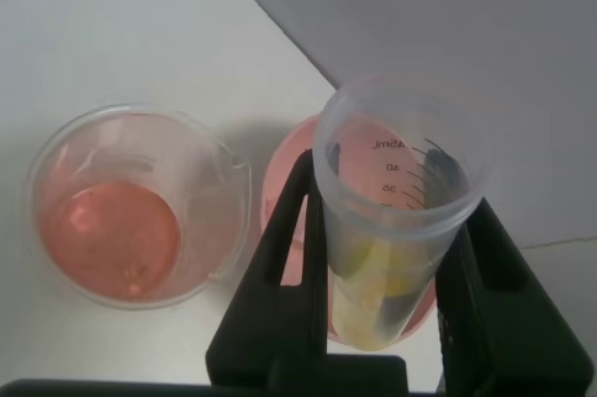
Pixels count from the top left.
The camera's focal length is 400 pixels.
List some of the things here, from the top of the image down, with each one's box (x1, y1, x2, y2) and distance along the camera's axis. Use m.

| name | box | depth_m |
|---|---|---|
| clear beaker | [27, 105, 250, 308] | 0.242 |
| pink plate | [260, 116, 435, 343] | 0.254 |

